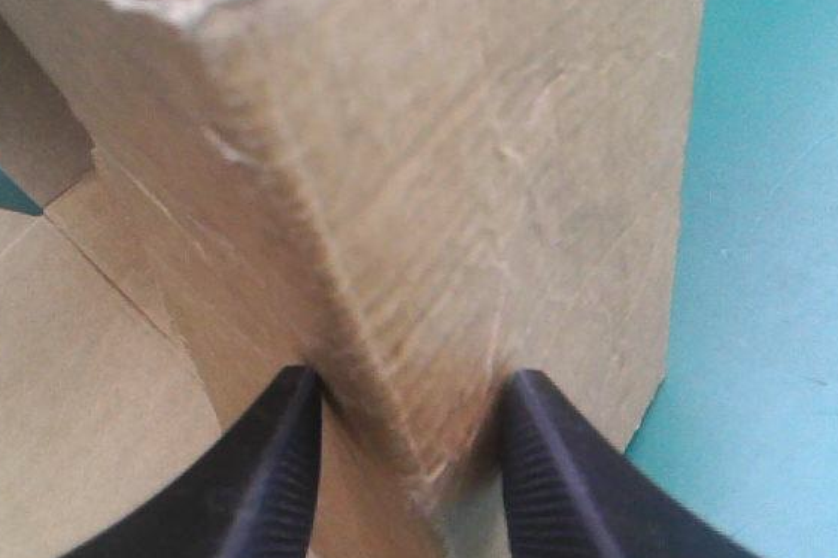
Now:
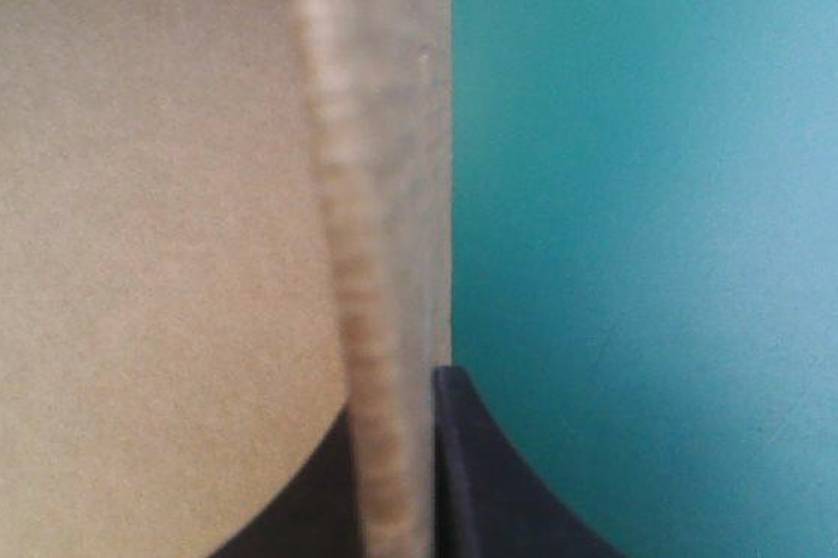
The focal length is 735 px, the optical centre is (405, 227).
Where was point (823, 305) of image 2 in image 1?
out of view
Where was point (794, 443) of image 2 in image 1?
out of view
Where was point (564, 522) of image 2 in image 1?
on the gripper
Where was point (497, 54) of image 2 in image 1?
out of view
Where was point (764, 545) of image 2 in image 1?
out of view
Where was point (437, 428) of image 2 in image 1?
on the gripper
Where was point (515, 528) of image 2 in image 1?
on the gripper
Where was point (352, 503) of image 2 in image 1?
on the gripper
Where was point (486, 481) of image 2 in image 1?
on the gripper
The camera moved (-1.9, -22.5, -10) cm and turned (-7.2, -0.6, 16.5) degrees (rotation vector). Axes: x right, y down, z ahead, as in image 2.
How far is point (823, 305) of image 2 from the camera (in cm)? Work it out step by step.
Match in image 1: out of view, so can't triangulate
Estimated depth ~ 33.9 cm
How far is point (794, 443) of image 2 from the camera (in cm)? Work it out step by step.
Match in image 1: out of view, so can't triangulate
Estimated depth ~ 32.9 cm
